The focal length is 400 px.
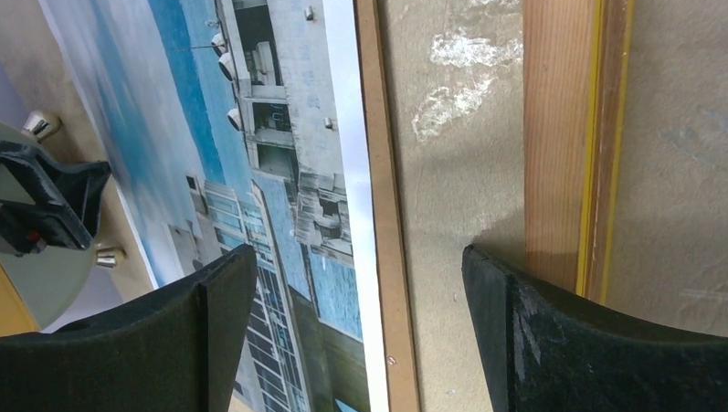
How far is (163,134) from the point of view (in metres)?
0.264

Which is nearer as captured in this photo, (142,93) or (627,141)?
(627,141)

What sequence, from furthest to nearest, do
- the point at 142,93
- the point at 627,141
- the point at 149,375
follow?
the point at 142,93 → the point at 627,141 → the point at 149,375

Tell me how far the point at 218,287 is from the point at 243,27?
12.1cm

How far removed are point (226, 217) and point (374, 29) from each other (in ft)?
0.535

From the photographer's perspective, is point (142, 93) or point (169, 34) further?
point (142, 93)

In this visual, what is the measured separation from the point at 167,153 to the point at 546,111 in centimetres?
24.5

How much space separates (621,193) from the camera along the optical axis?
110 millimetres

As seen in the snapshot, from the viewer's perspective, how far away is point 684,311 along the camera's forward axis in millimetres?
112

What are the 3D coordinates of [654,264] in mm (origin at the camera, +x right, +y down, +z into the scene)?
(83, 17, 112)

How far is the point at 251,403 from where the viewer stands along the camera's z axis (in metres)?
0.364

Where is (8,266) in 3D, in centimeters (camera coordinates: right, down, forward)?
(-32.5, 5.5, 35.8)

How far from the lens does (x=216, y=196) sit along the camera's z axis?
0.820 ft

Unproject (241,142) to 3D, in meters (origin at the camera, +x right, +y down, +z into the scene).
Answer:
(-0.065, -0.034, 0.209)

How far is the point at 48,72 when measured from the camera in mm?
361

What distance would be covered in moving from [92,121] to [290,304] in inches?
9.95

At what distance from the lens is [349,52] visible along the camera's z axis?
0.145 m

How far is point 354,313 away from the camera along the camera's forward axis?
0.674 ft

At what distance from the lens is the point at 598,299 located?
0.411 feet

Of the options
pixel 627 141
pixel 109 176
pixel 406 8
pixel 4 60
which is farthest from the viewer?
pixel 4 60

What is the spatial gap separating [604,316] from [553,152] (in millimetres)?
54

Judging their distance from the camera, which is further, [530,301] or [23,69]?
[23,69]
